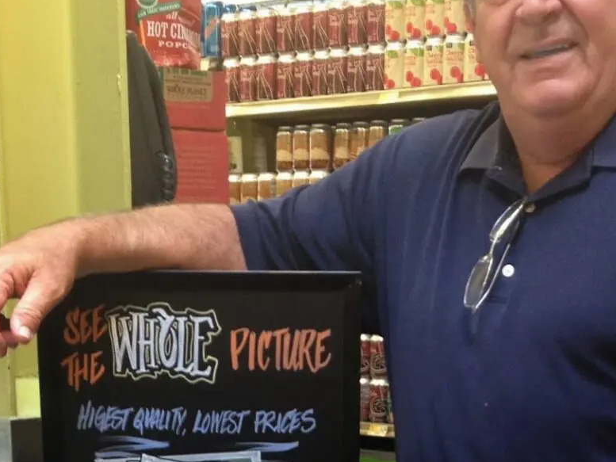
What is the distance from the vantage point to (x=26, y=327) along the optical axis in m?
1.44

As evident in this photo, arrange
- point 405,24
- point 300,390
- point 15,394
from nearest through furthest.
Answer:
point 300,390 < point 15,394 < point 405,24

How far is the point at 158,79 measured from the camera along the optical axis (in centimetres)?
262

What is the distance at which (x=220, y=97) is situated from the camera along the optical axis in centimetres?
355

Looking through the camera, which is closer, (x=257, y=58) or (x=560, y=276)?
(x=560, y=276)

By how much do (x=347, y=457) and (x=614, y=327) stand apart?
41 centimetres

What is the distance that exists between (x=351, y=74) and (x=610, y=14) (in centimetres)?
344

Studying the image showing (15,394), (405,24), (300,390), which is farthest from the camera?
(405,24)

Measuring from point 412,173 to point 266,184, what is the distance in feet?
11.0

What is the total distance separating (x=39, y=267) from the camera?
154 cm

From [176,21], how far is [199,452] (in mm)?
1996

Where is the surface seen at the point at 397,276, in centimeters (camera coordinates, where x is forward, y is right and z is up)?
(184, 15, -8)

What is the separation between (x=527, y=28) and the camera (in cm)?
166

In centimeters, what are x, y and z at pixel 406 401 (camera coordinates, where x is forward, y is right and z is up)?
(176, 15, -27)

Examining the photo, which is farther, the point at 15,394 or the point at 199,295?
the point at 15,394

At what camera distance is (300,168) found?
5.19 metres

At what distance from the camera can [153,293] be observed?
61.1 inches

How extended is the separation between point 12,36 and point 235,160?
11.3 feet

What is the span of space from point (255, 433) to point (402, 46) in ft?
11.8

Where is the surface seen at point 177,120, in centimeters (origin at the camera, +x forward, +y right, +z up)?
(341, -41, 35)

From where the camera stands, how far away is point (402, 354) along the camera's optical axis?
1.77 m

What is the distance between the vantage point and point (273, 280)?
1.52 meters

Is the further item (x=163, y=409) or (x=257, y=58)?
(x=257, y=58)
